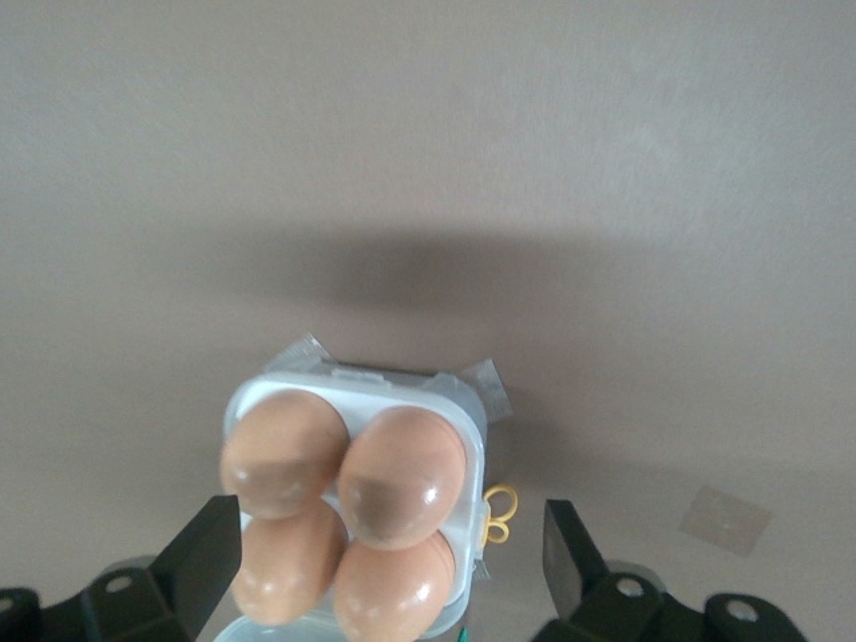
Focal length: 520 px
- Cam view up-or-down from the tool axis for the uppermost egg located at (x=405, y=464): Up.
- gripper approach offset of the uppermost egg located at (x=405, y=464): 0.7 centimeters.
